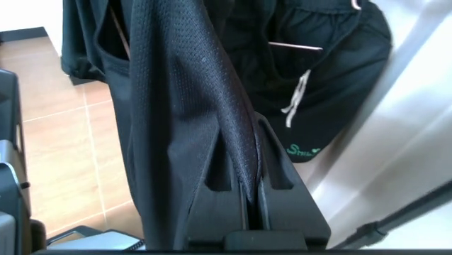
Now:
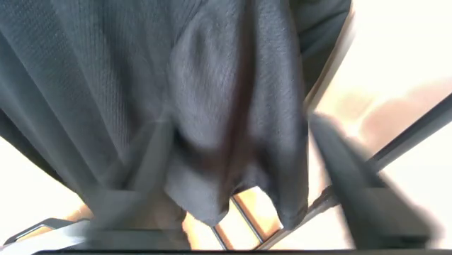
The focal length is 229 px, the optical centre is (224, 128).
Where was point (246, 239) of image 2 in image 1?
out of view
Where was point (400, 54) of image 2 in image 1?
[438, 102]
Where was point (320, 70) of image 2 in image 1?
[355, 110]
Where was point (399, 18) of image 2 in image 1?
[438, 70]
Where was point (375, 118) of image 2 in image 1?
[410, 160]
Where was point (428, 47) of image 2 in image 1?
out of view
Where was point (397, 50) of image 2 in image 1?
[434, 98]
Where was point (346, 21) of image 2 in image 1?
[384, 68]
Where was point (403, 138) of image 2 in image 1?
[446, 189]
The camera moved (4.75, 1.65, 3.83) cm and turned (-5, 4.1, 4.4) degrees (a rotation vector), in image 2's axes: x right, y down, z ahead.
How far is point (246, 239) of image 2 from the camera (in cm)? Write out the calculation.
In image 1: out of view, so can't triangulate
Depth ~ 104.6 cm
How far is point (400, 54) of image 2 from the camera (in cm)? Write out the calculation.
In image 1: (438, 102)
Lens distortion: small
Without the rotation = (438, 102) rotated by (5, -4.1, -4.4) degrees = (409, 69)
Parallax in y = 69 - 54 = 15 px
Pixels from centre = 69 - 128 = -59 px
Depth = (focal length * move down - pixels from centre * move ahead) / parallax = (229 * 1.65 - (-59) * 3.83) / 15 = (377.85 - (-225.97)) / 15 = 603.82 / 15 = 40.3 cm
